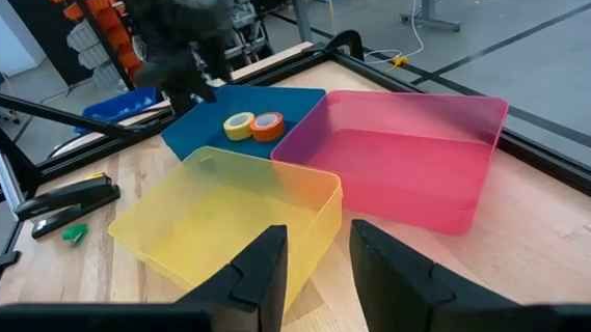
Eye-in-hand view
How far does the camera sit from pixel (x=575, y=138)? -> 1638 mm
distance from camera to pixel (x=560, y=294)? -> 295 mm
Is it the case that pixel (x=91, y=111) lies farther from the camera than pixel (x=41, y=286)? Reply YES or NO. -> YES
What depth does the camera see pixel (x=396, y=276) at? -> 70 mm
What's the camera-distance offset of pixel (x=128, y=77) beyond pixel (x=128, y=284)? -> 2159 mm
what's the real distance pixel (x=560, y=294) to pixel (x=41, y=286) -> 619 mm
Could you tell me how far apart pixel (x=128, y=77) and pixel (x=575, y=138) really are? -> 2852 mm
